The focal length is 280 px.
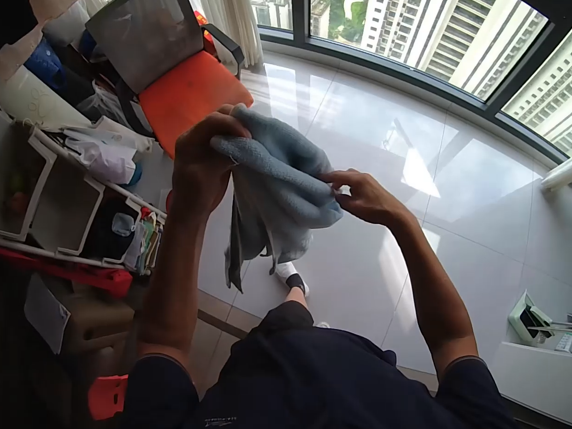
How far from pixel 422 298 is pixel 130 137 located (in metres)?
1.057

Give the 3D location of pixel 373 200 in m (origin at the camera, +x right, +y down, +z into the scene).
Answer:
(0.128, -0.020, 0.404)

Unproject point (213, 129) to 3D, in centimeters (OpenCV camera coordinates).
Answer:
(-7.0, -8.1, 25.8)

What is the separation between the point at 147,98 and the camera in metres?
1.247

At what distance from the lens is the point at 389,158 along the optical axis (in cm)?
221.1

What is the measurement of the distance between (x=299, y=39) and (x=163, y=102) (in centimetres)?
91.9

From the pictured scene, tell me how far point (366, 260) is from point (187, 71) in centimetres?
124.9

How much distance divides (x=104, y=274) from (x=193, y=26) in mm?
1172

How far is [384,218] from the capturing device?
404mm

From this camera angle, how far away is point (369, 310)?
122.2 cm

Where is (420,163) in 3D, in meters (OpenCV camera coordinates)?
(0.761, -0.294, 1.473)

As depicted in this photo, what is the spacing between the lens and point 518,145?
52.59 inches

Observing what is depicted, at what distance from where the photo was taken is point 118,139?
0.873 metres

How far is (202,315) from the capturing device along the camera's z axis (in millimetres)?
1316

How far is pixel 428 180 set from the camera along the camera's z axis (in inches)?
56.16

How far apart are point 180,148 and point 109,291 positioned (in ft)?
3.533

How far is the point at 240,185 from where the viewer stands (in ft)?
1.135
